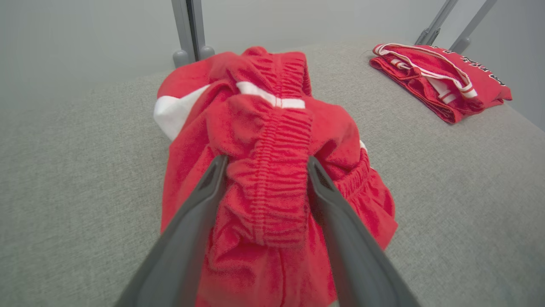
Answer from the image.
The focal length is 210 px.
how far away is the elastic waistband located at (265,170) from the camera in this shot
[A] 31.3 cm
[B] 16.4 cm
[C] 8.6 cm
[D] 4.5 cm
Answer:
C
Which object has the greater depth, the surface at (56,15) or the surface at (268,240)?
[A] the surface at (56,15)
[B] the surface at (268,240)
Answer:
A
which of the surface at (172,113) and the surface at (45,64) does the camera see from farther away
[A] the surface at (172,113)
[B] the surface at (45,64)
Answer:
B
